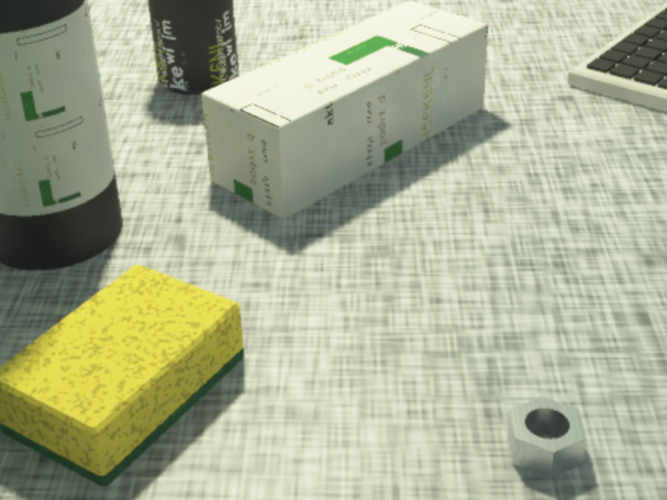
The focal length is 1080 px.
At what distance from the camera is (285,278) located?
0.640 meters

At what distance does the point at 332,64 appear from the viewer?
2.377 feet

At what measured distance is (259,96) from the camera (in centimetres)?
68.9

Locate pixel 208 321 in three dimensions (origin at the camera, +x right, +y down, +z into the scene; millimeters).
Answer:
(-63, 36, 548)

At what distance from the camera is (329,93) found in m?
0.689

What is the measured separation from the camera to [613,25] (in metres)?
0.928

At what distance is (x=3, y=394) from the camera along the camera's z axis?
51.5 centimetres

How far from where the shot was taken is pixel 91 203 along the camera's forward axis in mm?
645

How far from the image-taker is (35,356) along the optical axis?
528 mm
